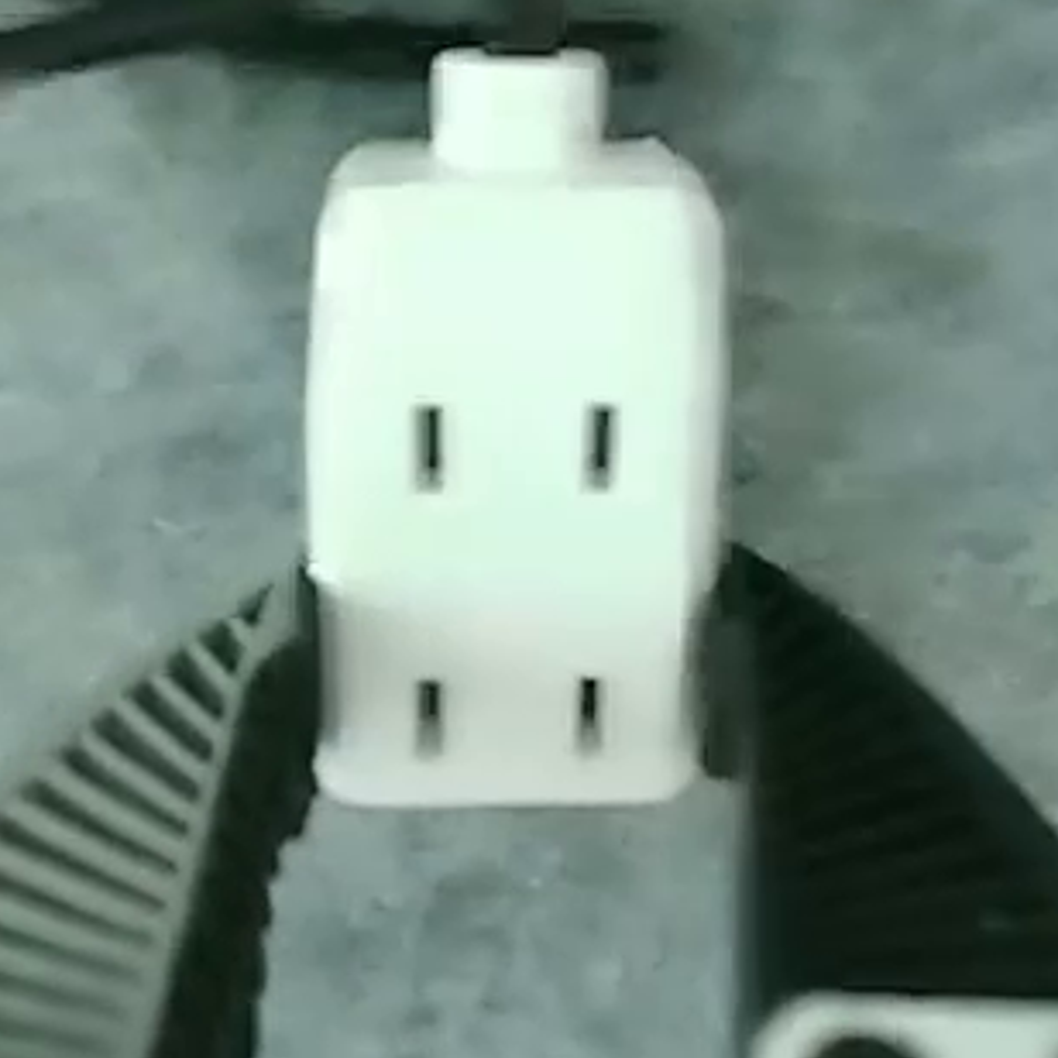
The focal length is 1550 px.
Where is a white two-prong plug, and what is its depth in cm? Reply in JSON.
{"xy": [516, 376], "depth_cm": 9.6}
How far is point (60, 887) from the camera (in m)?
0.086
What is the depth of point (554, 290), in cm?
9.5
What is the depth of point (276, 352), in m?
0.130
